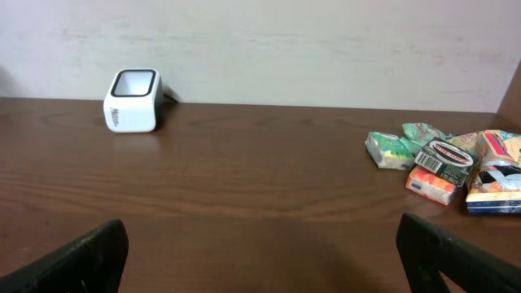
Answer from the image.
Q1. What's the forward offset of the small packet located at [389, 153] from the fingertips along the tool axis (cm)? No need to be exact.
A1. Approximately 29 cm

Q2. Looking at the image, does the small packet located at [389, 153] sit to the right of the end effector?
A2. Yep

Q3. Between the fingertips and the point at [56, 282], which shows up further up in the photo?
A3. The fingertips

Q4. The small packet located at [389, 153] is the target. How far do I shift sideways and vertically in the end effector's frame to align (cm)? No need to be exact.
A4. Right by 20 cm; down by 11 cm

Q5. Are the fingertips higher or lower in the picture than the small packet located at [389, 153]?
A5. Lower

